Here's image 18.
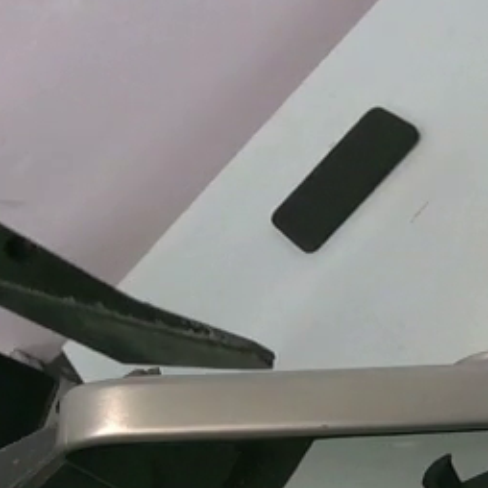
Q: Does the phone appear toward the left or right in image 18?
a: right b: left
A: a
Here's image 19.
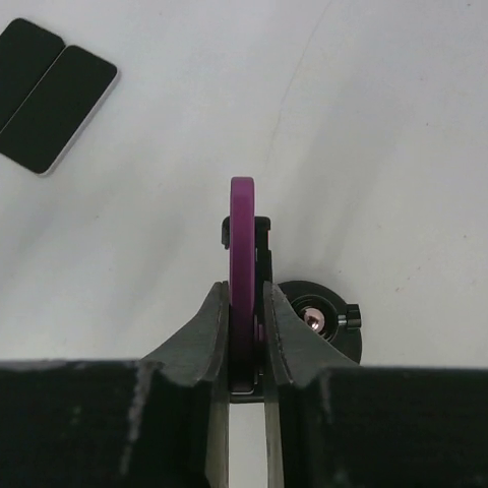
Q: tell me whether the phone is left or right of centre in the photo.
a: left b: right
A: a
